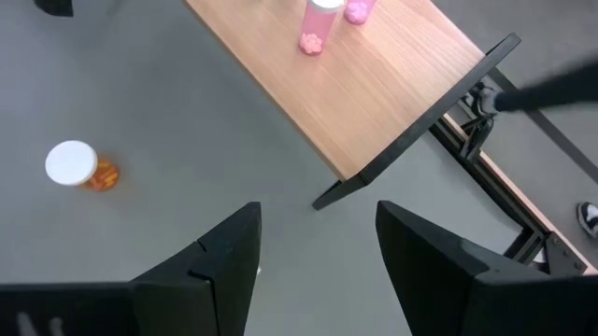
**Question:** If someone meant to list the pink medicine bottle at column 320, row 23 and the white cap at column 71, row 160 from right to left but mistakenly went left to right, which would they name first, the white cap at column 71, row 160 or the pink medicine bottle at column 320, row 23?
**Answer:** the white cap

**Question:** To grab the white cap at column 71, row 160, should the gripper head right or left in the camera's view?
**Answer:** left

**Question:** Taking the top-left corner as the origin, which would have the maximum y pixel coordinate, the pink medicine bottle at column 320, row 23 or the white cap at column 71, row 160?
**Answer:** the white cap

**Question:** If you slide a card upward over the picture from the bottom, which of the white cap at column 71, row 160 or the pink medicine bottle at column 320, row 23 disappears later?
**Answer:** the pink medicine bottle

